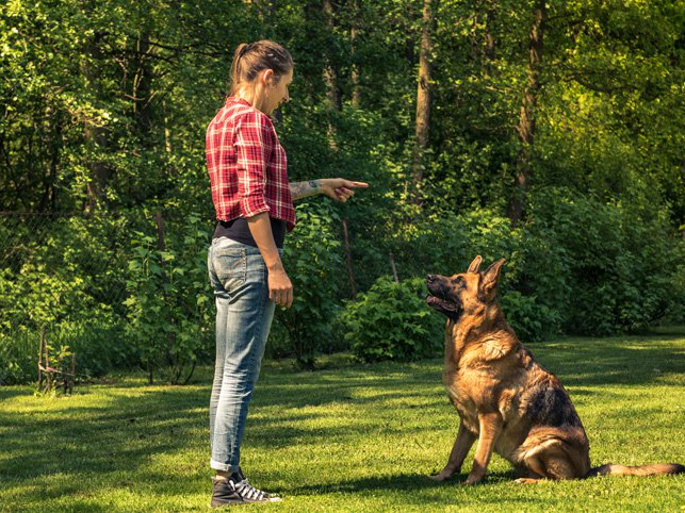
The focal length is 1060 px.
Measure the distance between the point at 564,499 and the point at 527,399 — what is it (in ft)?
2.32

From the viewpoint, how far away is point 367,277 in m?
17.7

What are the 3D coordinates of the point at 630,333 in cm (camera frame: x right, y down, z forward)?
(565, 152, 2077)

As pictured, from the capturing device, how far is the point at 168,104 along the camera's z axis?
24.1m

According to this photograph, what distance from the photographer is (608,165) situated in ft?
93.4

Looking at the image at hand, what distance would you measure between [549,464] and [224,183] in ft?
8.20

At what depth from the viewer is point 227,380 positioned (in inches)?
214

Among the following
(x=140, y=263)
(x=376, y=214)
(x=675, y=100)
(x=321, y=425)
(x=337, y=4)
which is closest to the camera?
(x=321, y=425)

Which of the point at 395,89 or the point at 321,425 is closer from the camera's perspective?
the point at 321,425

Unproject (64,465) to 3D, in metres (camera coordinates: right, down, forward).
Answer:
(-1.89, 1.42, 7.23)

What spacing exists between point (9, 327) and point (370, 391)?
16.8 feet

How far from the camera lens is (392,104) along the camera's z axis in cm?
2933

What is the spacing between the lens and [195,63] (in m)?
20.4

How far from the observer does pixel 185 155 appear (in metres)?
19.4

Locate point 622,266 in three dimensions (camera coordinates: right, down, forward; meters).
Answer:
(5.50, 0.20, 20.75)

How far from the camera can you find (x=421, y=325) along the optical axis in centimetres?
1496

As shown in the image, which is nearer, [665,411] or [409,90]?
[665,411]

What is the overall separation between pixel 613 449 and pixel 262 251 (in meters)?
3.50

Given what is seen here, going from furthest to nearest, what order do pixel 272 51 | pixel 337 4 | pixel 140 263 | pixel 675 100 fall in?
pixel 675 100 > pixel 337 4 > pixel 140 263 > pixel 272 51

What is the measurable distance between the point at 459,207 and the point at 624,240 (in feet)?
28.4

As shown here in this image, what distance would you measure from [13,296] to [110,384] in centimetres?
242

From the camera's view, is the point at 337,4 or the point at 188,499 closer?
the point at 188,499

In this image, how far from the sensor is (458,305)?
629 cm
